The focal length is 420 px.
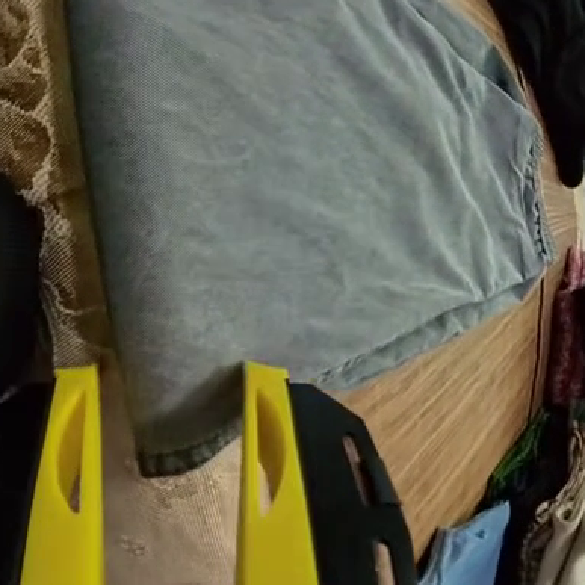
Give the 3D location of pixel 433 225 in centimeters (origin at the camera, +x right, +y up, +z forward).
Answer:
(11.0, 5.3, 33.2)

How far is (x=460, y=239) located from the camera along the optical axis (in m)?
0.374

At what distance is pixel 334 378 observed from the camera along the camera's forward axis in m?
0.236

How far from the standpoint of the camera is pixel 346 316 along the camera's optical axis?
24.3cm

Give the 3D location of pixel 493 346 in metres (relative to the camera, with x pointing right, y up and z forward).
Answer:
(0.261, -0.057, 0.526)

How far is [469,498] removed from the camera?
54.8cm

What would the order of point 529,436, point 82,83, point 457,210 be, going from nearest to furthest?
point 82,83 → point 457,210 → point 529,436

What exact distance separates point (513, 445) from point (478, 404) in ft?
0.994

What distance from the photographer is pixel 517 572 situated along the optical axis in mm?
573

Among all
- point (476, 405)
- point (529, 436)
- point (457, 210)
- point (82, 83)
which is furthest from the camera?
point (529, 436)

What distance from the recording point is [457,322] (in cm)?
35.2

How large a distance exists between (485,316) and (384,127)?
21.5cm

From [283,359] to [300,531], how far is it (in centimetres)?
13.4

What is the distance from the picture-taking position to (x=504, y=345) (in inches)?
22.33

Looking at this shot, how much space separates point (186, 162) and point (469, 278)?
0.957ft

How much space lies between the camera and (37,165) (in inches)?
5.89

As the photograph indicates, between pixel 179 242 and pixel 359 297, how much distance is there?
12.6cm

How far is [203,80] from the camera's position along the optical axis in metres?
0.167

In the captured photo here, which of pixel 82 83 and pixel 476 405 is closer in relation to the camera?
pixel 82 83

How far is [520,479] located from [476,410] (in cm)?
25.5

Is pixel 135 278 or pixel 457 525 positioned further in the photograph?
pixel 457 525

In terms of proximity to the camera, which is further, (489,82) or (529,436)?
(529,436)

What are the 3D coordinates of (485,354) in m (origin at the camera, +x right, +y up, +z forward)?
(0.240, -0.064, 0.504)
